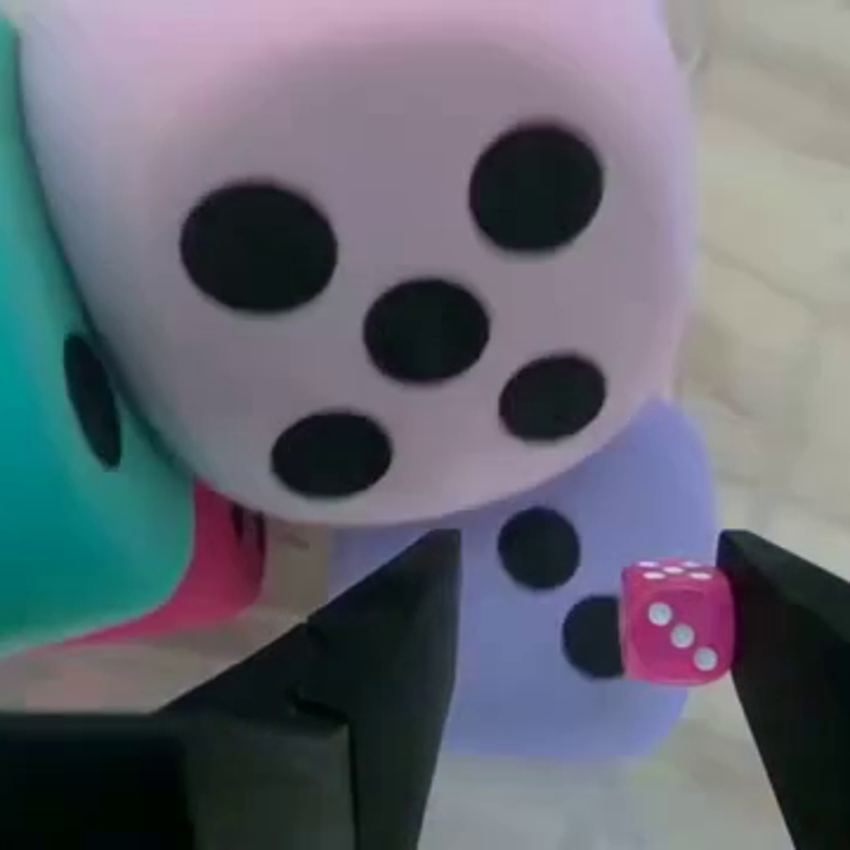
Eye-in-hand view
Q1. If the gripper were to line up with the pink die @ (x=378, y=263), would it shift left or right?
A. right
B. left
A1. B. left

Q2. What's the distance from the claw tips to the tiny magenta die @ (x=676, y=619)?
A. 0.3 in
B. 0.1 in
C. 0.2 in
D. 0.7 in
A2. D. 0.7 in

